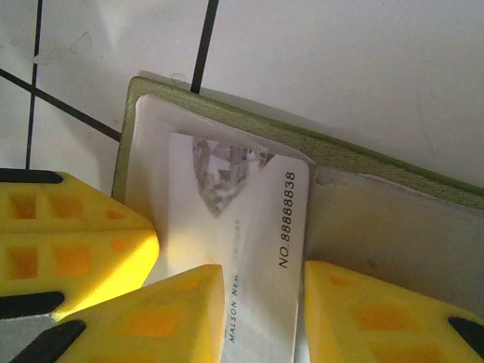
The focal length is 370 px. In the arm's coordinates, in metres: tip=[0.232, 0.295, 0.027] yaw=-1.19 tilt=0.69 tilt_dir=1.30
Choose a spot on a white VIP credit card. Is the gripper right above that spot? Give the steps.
White VIP credit card: pixel (237, 205)
Going straight down, the gripper lands at: (274, 274)
Offset right in the image ≈ -0.011 m
Offset up in the image ≈ 0.017 m
Image right, in the arm's axes = (cos(yaw), sin(yaw)) = (cos(-1.19), sin(-1.19)) = (0.372, -0.928)
Image up, in the arm's axes = (-sin(yaw), cos(yaw)) = (0.928, 0.372)
Move = offset right * image right + offset up * image up = -0.011 * (0.372, -0.928) + 0.017 * (0.928, 0.372) = (0.012, 0.017) m
Target = tip + move = (0.232, 0.295) + (0.012, 0.017) = (0.244, 0.312) m
Length of the move = sqrt(0.012^2 + 0.017^2) = 0.021 m
Lined up (within 0.02 m)? 0.021 >= 0.02, so no
